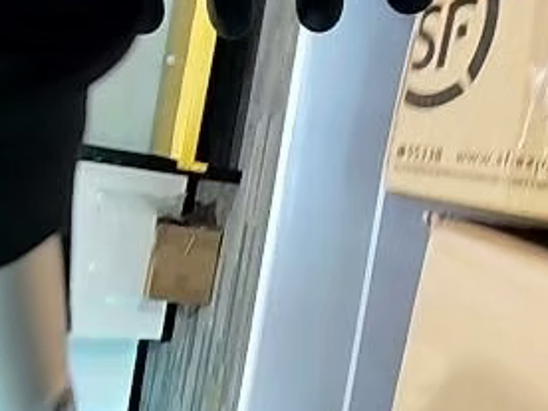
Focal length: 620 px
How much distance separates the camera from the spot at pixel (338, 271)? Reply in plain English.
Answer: It's roughly 425 millimeters from the lens.
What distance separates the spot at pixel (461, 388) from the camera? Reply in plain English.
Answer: Depth: 348 millimeters.
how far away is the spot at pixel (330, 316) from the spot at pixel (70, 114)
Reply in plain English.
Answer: Approximately 383 millimeters.
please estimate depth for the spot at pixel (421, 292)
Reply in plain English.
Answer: It's about 381 millimeters away.
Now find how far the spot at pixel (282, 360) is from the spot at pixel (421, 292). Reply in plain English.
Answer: approx 104 millimeters
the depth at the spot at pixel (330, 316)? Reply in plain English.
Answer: The spot at pixel (330, 316) sits about 430 millimeters away.
